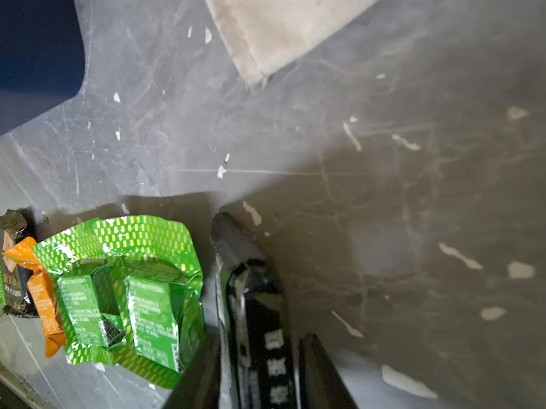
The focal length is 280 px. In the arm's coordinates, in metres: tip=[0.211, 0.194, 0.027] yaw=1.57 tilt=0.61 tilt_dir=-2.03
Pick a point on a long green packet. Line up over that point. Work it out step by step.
Long green packet: at (140, 249)
Spot straight below the gripper: (285, 312)
Gap right in the picture ~ -0.074 m
Gap up in the picture ~ 0.014 m
Picture right, in the arm's axes = (cos(yaw), sin(yaw)) = (cos(1.57), sin(1.57)) = (0.001, 1.000)
Picture up, in the arm's axes = (-sin(yaw), cos(yaw)) = (-1.000, 0.001)
Move = gap right * picture right + gap up * picture up = -0.074 * (0.001, 1.000) + 0.014 * (-1.000, 0.001) = (-0.014, -0.074) m
New position = tip + move = (0.211, 0.194) + (-0.014, -0.074) = (0.197, 0.120) m
Length of the move = sqrt((-0.014)**2 + (-0.074)**2) = 0.075 m
Lined up before the move (within 0.02 m)? 0.075 >= 0.02, so no
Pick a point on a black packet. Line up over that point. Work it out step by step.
Black packet: at (13, 225)
Spot straight below the gripper: (285, 312)
Gap right in the picture ~ -0.237 m
Gap up in the picture ~ -0.003 m
Picture right, in the arm's axes = (cos(yaw), sin(yaw)) = (cos(1.57), sin(1.57)) = (0.001, 1.000)
Picture up, in the arm's axes = (-sin(yaw), cos(yaw)) = (-1.000, 0.001)
Move = gap right * picture right + gap up * picture up = -0.237 * (0.001, 1.000) + (-0.003) * (-1.000, 0.001) = (0.003, -0.237) m
New position = tip + move = (0.211, 0.194) + (0.003, -0.237) = (0.214, -0.043) m
Length of the move = sqrt(0.003**2 + (-0.237)**2) = 0.237 m
Lined up before the move (within 0.02 m)? 0.237 >= 0.02, so no
